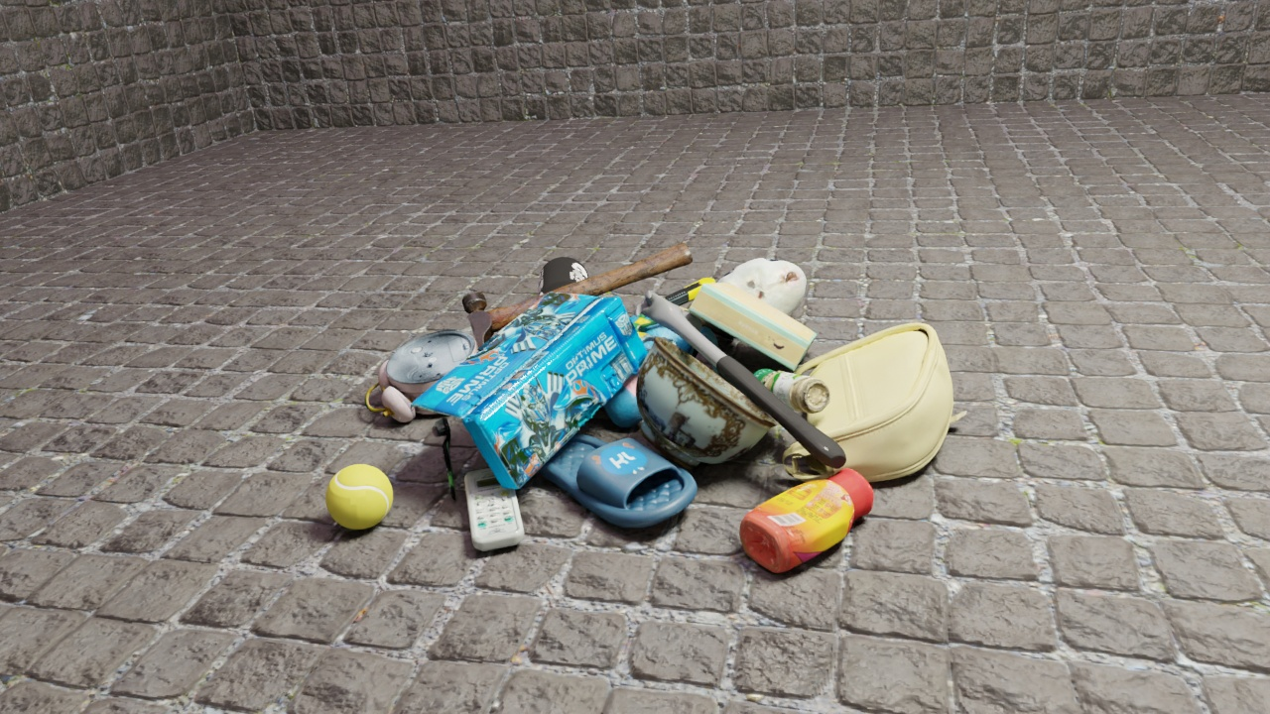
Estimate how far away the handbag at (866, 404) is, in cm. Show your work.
Edges: (809, 414), (961, 413)
Physical span across the view ≈ 16.7 cm
Span in the image = sqrt((961 - 809)^2 + (414 - 413)^2) = 152 px
Focal length ≈ 910 px
Distance from the camera = focal length * physical span / span in the image = 910 * 16.7 / 152 = 100.0 cm
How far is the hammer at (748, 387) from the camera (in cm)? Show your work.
Edges: (645, 297), (844, 465)
Physical span across the view ≈ 27.3 cm
Span in the image = sqrt((844 - 645)^2 + (465 - 297)^2) = 260 px
Distance from the camera = focal length * physical span / span in the image = 910 * 27.3 / 260 = 95.5 cm
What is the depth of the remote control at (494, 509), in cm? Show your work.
Edges: (485, 468), (498, 549)
Physical span across the view ≈ 8.3 cm
Span in the image = sqrt((498 - 485)^2 + (549 - 468)^2) = 82 px
Distance from the camera = focal length * physical span / span in the image = 910 * 8.3 / 82 = 92.1 cm
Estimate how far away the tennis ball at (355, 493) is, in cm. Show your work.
Edges: (325, 497), (393, 497)
Physical span across the view ≈ 6.8 cm
Span in the image = 393 - 325 = 68 px
Distance from the camera = focal length * physical span / span in the image = 910 * 6.8 / 68 = 91.0 cm
